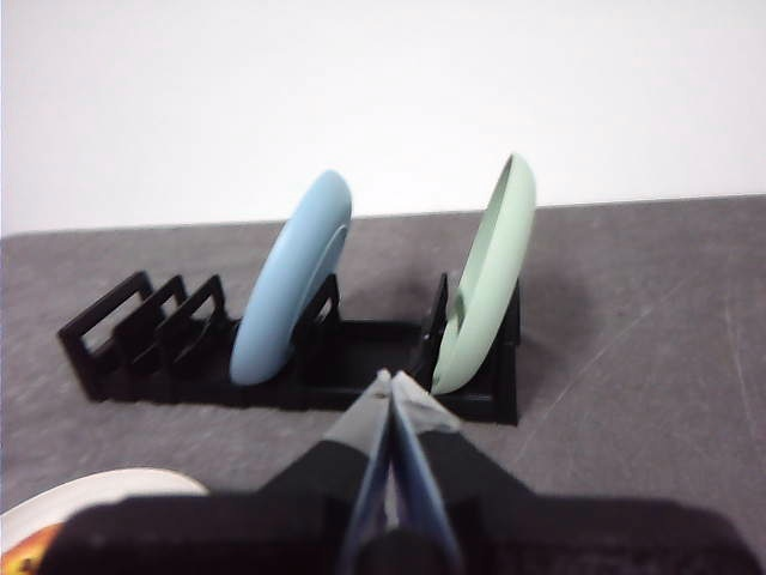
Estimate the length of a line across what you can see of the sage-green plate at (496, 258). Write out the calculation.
True size ~ 17.4 cm
Edge pixels: (448, 391), (528, 168)
Apparent size = sqrt((528 - 448)**2 + (391 - 168)**2) = 237 px
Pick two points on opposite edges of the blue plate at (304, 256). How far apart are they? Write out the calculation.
True size ~ 18.2 cm
Edge pixels: (241, 383), (342, 180)
Apparent size = sqrt((342 - 241)**2 + (383 - 180)**2) = 227 px
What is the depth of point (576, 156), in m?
0.751
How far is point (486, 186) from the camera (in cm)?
79.4
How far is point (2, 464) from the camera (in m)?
0.453
